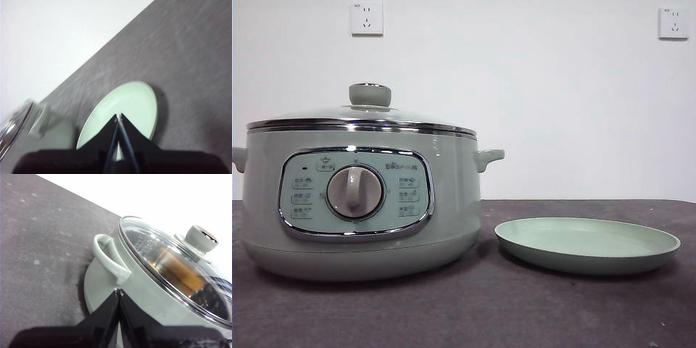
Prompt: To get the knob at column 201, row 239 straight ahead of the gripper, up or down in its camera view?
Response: Up.

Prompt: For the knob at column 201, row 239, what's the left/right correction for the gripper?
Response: 116 mm right.

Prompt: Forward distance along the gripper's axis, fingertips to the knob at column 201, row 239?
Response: About 113 mm.

